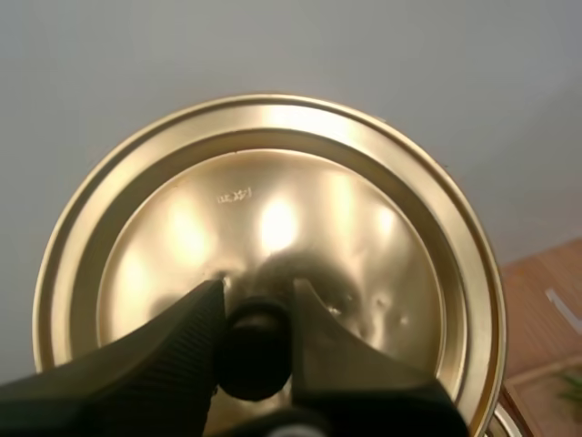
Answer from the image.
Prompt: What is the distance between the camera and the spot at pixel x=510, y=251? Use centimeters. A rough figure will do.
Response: Its depth is about 52 cm.

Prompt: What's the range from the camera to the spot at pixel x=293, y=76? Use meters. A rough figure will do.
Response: About 0.25 m from the camera.

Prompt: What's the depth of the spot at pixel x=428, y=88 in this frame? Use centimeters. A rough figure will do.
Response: Approximately 28 cm.

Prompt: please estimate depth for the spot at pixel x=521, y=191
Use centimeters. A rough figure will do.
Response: Approximately 42 cm.

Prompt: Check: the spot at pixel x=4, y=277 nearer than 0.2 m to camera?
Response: no

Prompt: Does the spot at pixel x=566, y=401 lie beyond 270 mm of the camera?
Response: yes

